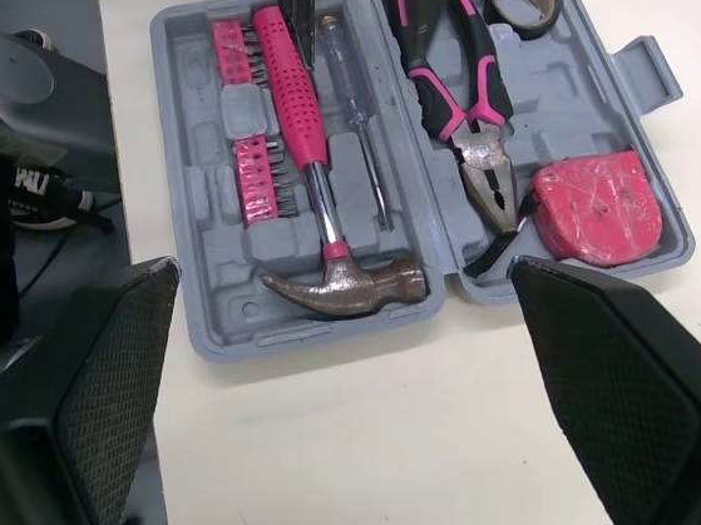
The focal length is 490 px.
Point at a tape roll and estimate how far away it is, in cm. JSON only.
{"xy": [523, 1], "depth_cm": 29.0}
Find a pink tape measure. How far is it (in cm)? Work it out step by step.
Position in the image: (595, 209)
Edge pixels: (535, 224), (656, 198)
Size in pixels = sqrt((656 - 535)^2 + (224 - 198)^2) = 124 px
Real size ≈ 6.0 cm
Distance from the camera = focal length * real size / size in pixels = 490 * 6.0 / 124 = 23.7 cm
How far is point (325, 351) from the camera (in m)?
0.232
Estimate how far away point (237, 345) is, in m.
0.217
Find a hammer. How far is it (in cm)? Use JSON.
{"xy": [310, 161], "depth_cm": 24.8}
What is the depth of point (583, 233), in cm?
23.2
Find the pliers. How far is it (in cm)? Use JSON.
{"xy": [464, 115], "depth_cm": 25.5}
